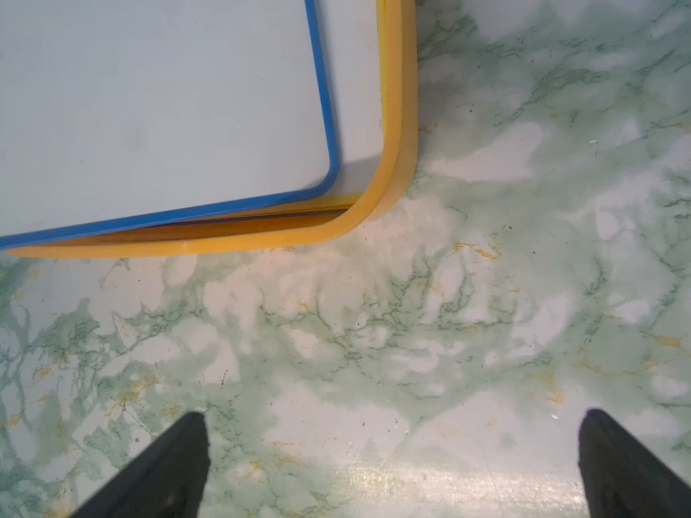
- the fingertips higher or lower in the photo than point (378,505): higher
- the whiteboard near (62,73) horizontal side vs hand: left
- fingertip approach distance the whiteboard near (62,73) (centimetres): 13
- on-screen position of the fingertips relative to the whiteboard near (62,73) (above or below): below
